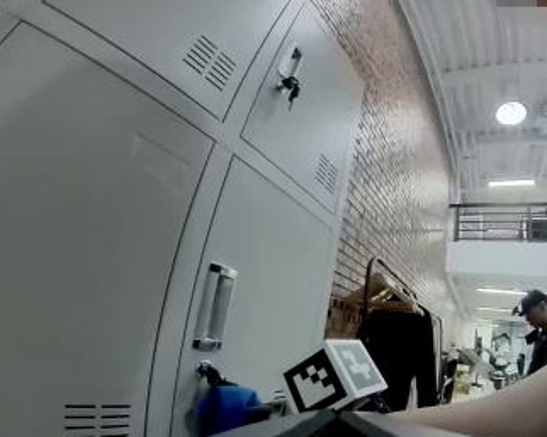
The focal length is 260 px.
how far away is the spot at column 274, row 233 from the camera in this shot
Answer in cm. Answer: 39.8 cm, roughly.
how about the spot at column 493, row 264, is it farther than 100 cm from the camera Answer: Yes
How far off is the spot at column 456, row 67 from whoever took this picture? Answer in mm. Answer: Roughly 3210 mm.
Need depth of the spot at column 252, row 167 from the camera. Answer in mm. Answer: 383 mm, roughly.
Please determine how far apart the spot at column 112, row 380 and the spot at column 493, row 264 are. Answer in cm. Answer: My estimate is 452.1 cm.
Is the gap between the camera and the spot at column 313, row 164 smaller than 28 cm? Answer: No
